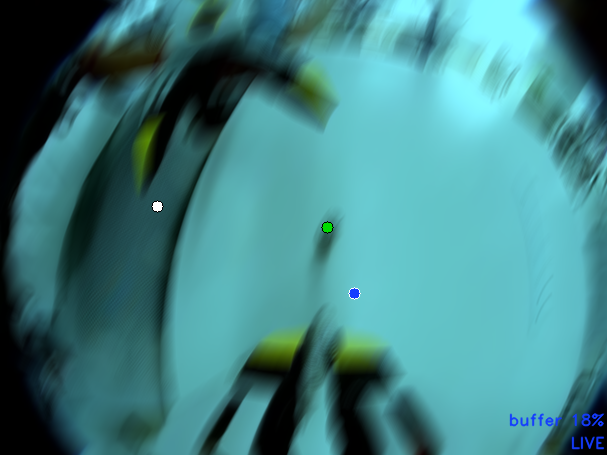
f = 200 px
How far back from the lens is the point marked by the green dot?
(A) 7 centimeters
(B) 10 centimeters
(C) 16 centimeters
(C)
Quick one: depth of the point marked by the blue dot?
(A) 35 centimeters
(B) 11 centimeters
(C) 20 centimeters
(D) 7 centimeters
(C)
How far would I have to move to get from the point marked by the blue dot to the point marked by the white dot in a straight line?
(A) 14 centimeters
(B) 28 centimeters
(B)
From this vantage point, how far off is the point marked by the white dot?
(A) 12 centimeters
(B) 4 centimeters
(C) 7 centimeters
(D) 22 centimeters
(D)
